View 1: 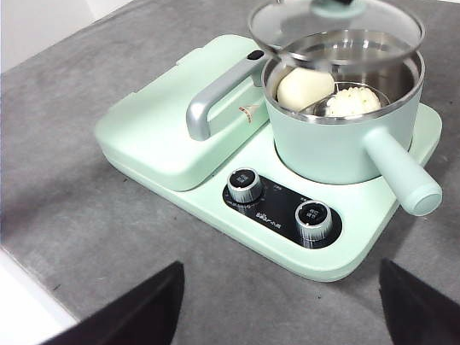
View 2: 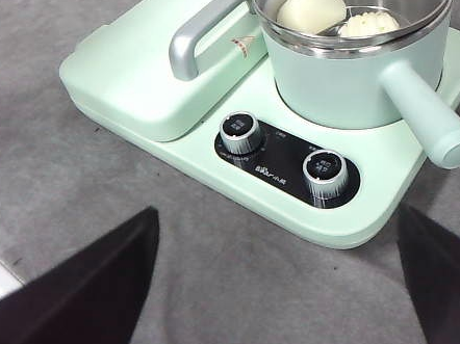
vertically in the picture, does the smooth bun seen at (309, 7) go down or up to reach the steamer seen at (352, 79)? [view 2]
down
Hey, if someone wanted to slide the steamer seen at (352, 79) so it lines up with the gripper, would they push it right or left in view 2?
left
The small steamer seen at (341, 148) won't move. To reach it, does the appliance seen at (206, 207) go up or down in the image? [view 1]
up
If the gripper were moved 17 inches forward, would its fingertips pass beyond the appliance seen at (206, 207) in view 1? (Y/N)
Y
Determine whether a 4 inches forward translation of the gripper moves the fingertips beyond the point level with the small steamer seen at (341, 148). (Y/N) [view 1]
N
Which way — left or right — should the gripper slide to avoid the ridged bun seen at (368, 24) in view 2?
left
